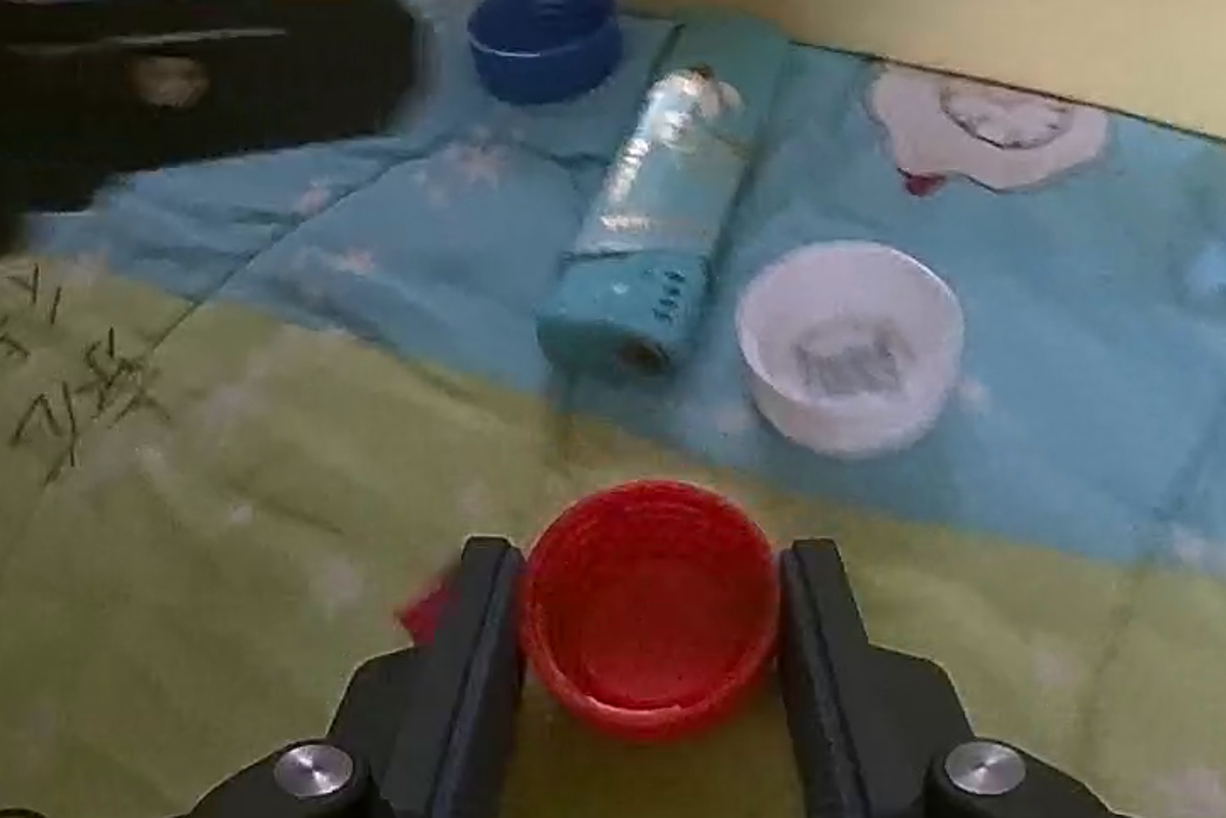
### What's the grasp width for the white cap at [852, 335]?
3.0 cm

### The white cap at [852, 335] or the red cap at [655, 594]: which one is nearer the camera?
the red cap

